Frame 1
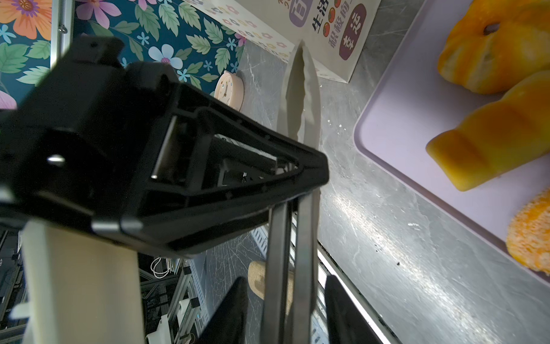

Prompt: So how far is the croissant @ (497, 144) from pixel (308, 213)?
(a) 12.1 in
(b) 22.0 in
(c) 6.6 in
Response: (c)

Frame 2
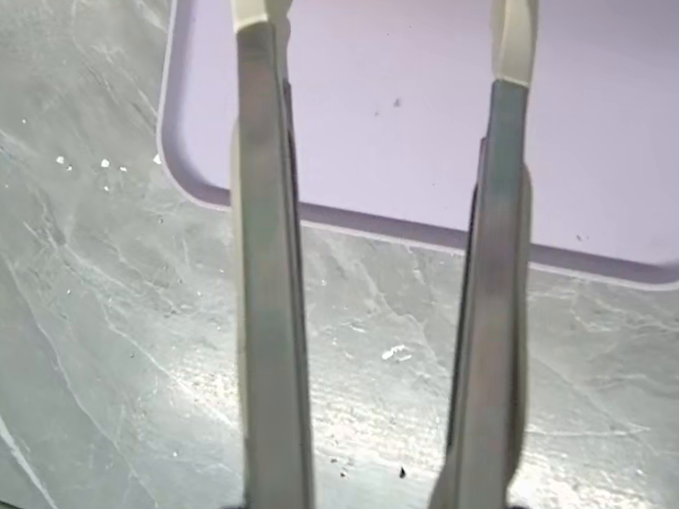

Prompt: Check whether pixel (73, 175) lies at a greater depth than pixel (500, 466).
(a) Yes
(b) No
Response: (a)

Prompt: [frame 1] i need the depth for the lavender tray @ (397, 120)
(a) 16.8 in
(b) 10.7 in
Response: (b)

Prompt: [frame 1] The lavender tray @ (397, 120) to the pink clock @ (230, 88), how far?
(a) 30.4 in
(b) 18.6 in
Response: (b)

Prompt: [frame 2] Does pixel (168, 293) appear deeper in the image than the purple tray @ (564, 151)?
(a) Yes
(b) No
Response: (a)

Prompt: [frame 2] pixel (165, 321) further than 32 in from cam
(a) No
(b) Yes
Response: (a)

